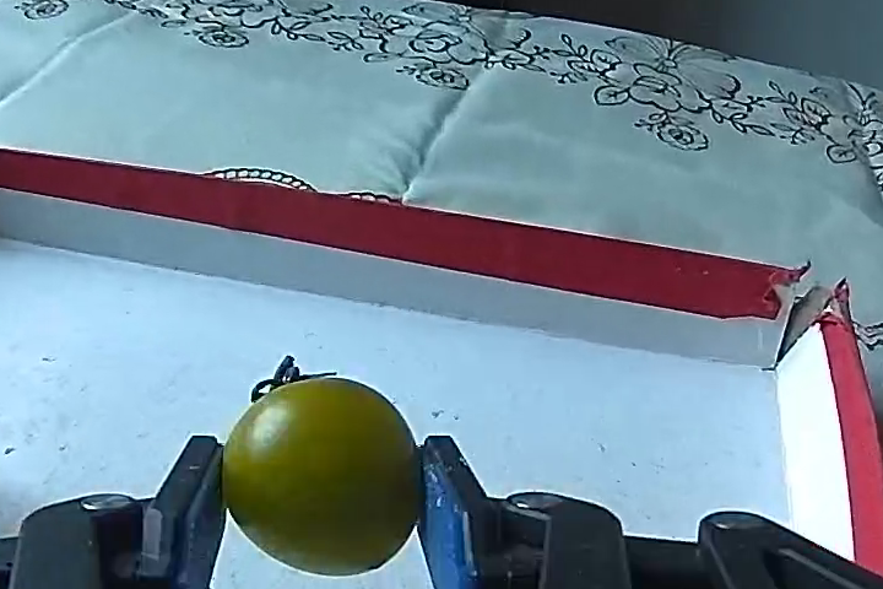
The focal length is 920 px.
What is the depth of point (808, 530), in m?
0.207
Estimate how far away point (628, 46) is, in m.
0.491
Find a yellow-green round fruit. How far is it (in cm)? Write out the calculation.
Location: (324, 476)
Endpoints: (321, 377), (321, 573)
Span in pixels = 573 - 377 = 196 px
Real span ~ 3.0 cm
Depth = focal length * real span / span in pixels = 920 * 3.0 / 196 = 14.1 cm
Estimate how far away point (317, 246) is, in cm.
29.0
